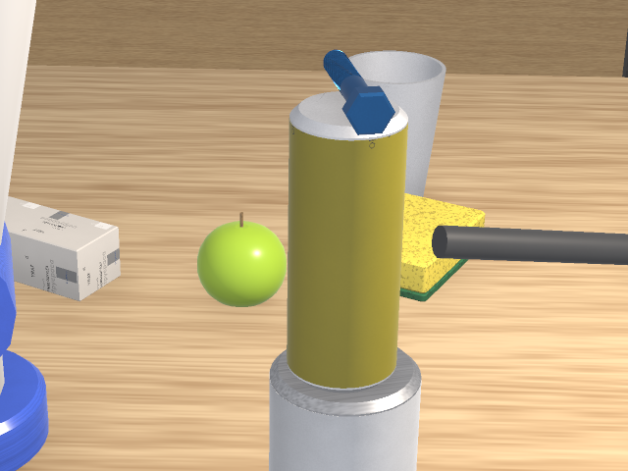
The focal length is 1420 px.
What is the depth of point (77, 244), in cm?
97.0
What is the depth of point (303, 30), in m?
4.37
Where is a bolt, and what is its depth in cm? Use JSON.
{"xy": [359, 97], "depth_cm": 59.4}
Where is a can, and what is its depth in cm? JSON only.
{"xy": [343, 245], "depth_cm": 63.2}
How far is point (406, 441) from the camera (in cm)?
68.3
